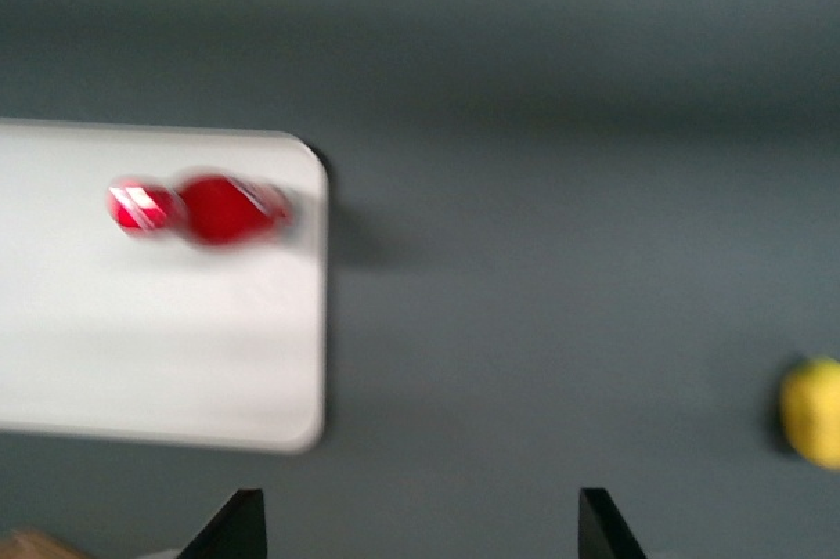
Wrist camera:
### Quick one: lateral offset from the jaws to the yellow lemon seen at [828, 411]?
Right by 29.7 centimeters.

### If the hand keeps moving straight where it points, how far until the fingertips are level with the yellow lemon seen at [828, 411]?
About 24.4 centimeters.

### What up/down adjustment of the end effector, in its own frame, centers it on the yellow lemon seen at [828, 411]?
Down by 5.1 centimeters.

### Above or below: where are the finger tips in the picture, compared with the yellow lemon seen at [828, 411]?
Below.

